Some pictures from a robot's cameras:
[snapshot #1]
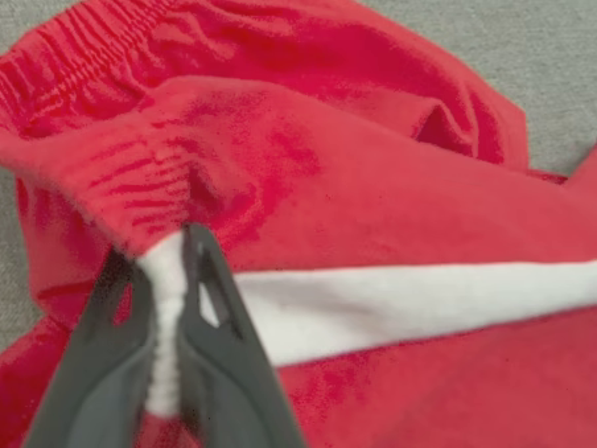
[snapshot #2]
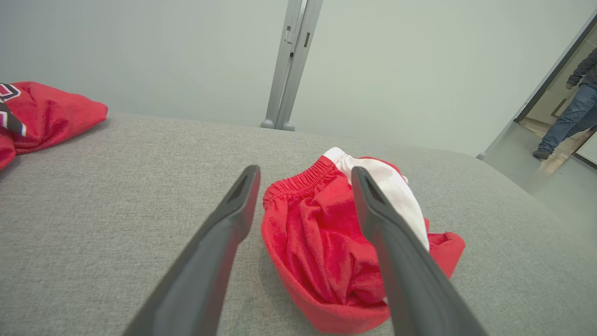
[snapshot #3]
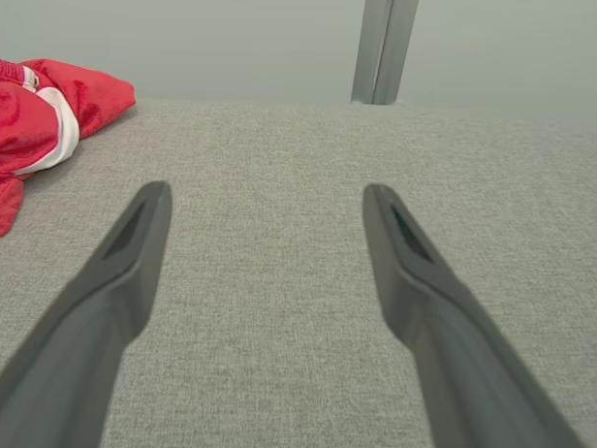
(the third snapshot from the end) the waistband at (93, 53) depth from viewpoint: 15.5 centimetres
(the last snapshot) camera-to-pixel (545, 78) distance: 76.6 centimetres
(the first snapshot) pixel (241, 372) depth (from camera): 7.6 centimetres
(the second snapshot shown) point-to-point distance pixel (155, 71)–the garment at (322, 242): 60.9 centimetres
